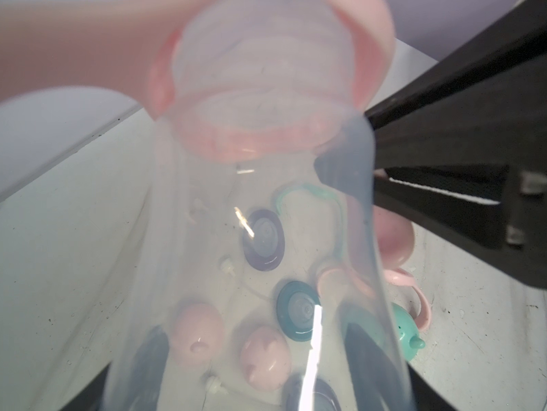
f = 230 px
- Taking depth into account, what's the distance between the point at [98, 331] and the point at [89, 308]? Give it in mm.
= 33
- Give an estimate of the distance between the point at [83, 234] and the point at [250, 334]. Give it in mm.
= 315
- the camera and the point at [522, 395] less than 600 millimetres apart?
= yes
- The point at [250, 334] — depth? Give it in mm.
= 202
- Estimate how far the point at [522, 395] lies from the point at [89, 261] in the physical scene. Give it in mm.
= 582
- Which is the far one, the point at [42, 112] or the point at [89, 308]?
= point at [42, 112]
